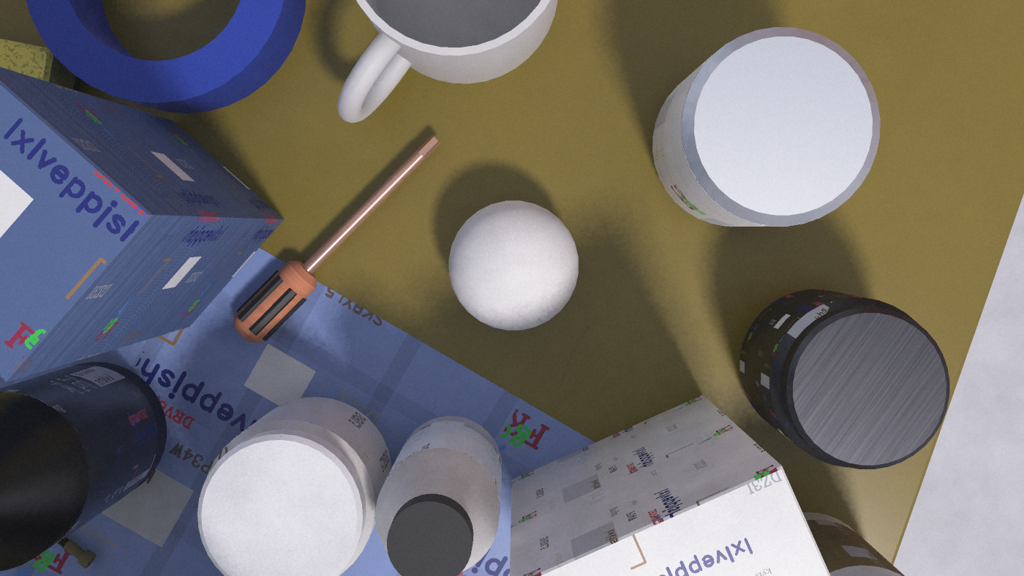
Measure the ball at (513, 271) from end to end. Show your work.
True size ≈ 5.5 cm
Opposite edges: (513, 201), (513, 330)
Apparent size = 330 - 201 = 129 px
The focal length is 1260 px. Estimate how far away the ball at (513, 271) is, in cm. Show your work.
Distance = focal length · true size / apparent size = 1260 · 5.5 / 129 = 53.7 cm
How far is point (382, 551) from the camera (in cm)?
58.5
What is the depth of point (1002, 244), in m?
0.58
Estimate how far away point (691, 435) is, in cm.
50.8
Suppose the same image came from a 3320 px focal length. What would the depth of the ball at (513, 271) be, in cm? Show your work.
Distance = focal length · true size / apparent size = 3320 · 5.5 / 129 = 141.6 cm
